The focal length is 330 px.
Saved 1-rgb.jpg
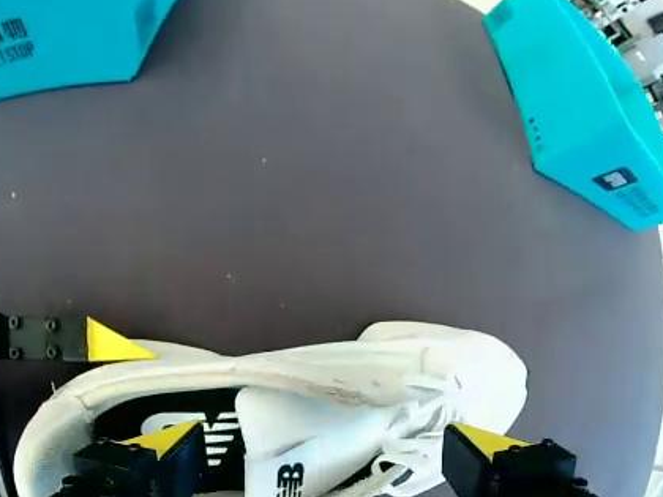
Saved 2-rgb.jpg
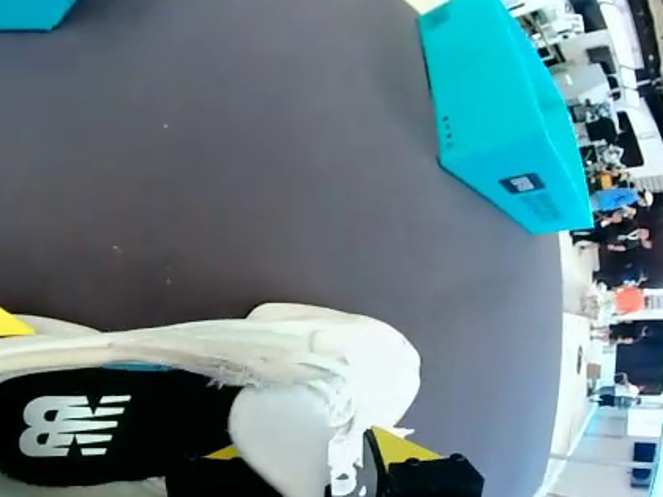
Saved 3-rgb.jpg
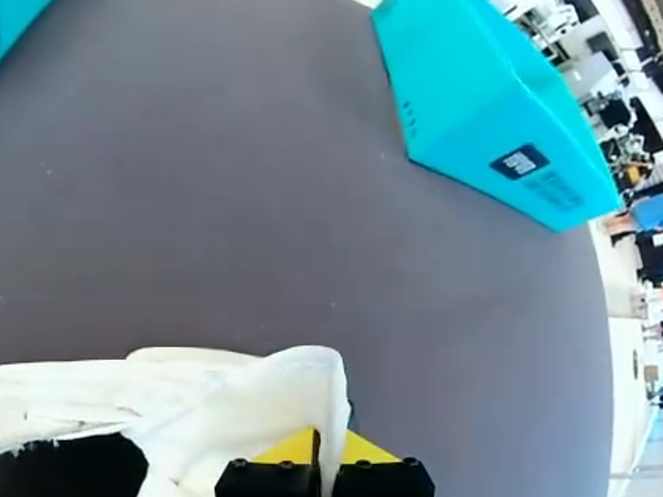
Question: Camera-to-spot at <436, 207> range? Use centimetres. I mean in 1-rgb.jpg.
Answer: 26.4 centimetres

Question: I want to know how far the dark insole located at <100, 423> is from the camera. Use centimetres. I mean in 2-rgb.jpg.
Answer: 10.8 centimetres

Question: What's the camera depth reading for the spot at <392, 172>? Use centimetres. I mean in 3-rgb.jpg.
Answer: 29.7 centimetres

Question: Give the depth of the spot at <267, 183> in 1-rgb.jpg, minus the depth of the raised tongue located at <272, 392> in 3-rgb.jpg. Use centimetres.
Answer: 9.2 centimetres

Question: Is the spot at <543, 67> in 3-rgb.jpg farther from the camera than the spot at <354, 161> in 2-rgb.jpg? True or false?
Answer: true

